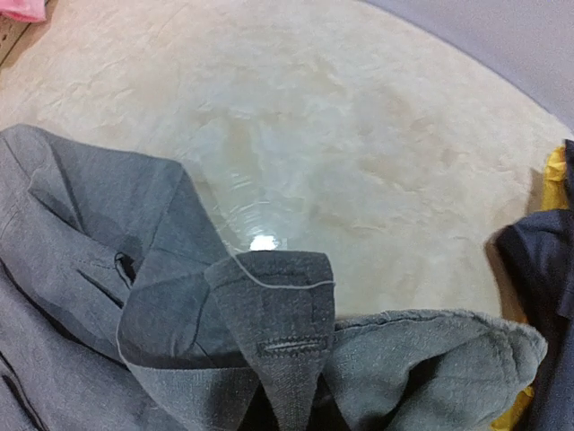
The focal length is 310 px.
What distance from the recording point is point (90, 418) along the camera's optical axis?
149 millimetres

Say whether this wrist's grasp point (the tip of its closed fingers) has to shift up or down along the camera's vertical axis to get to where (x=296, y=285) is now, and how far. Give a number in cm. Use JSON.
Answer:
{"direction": "up", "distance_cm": 3.2}

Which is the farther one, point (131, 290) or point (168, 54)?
point (168, 54)

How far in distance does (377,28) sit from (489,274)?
0.840 ft

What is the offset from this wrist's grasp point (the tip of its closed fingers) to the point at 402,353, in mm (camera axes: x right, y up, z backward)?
(37, 6, 1)

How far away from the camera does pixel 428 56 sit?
26.0 centimetres

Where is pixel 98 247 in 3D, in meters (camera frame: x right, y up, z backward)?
(-0.132, -0.023, -0.183)

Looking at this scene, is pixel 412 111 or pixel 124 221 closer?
pixel 124 221

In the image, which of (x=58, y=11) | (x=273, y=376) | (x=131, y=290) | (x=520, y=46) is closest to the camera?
(x=273, y=376)

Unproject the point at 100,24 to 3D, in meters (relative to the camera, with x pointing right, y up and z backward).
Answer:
(-0.207, 0.210, -0.249)

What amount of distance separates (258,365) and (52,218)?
0.215m

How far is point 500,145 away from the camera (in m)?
0.243

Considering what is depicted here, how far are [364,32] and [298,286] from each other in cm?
27.5

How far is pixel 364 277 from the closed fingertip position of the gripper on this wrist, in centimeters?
12.8

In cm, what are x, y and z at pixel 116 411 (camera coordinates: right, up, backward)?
(-11.8, -13.5, -15.6)

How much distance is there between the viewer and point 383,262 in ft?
0.696

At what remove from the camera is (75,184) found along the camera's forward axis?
214mm

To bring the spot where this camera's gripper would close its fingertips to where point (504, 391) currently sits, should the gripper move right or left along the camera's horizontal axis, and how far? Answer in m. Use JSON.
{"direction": "right", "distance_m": 0.093}

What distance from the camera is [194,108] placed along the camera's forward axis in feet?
0.754

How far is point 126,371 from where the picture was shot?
0.173 m

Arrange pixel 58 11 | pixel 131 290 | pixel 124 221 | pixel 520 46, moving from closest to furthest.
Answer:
pixel 131 290
pixel 124 221
pixel 520 46
pixel 58 11

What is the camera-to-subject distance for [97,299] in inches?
6.95

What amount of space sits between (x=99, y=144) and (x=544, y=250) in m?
0.367

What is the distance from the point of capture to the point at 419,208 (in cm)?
22.3

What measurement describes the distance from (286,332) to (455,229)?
0.196 m

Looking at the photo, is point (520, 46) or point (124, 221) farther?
point (520, 46)

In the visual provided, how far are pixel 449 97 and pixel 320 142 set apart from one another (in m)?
0.143
